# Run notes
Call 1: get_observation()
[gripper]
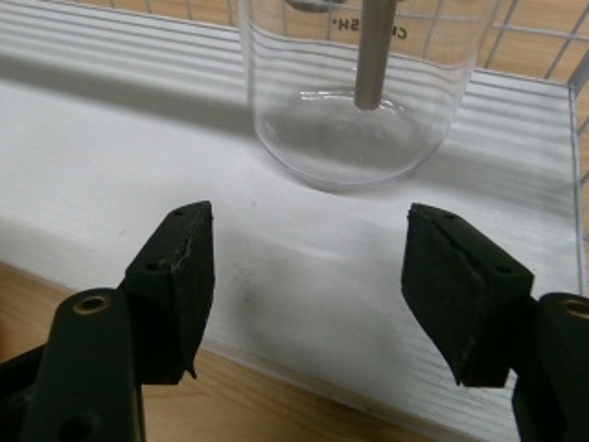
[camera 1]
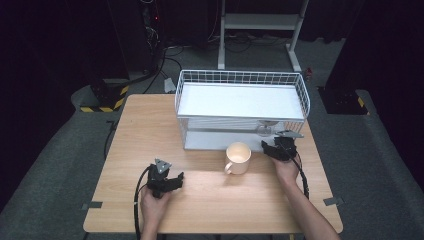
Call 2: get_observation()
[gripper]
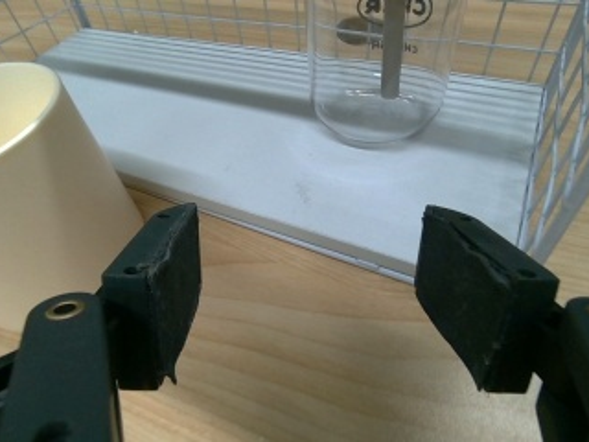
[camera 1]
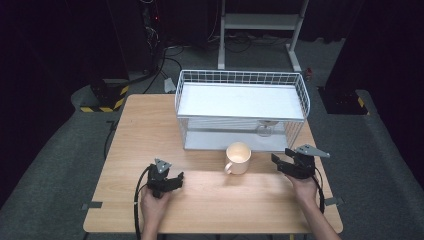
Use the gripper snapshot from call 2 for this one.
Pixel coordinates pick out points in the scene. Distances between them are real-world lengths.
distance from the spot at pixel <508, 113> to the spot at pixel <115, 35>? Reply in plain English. The spot at pixel <508, 113> and the spot at pixel <115, 35> are 12.7 inches apart.
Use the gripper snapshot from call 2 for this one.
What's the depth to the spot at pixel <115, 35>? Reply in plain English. The distance from the camera to the spot at pixel <115, 35> comes out to 13.7 inches.
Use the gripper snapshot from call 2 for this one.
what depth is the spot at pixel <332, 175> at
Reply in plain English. From the lens, the spot at pixel <332, 175> is about 8.1 inches away.
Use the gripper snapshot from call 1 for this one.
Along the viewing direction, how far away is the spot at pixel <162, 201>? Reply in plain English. Measured from the camera, the spot at pixel <162, 201> is 5.5 inches away.
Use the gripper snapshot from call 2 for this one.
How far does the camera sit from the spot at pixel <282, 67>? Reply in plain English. The distance from the camera to the spot at pixel <282, 67> comes out to 11.0 inches.
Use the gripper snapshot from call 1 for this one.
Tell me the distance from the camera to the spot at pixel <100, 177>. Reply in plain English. The spot at pixel <100, 177> lies at roughly 5.8 inches from the camera.
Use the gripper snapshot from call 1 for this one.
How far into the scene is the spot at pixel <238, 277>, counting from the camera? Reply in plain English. The depth at the spot at pixel <238, 277> is 4.9 inches.
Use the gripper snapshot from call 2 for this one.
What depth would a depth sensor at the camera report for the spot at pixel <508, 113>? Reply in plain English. The distance from the camera to the spot at pixel <508, 113> is 8.9 inches.
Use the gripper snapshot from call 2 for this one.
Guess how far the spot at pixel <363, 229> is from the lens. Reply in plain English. As far as I can tell, the spot at pixel <363, 229> is 7.2 inches from the camera.
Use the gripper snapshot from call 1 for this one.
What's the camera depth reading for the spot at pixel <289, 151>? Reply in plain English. The spot at pixel <289, 151> is at a depth of 5.7 inches.
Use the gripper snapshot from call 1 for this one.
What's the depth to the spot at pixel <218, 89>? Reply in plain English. The spot at pixel <218, 89> has a depth from the camera of 6.9 inches.
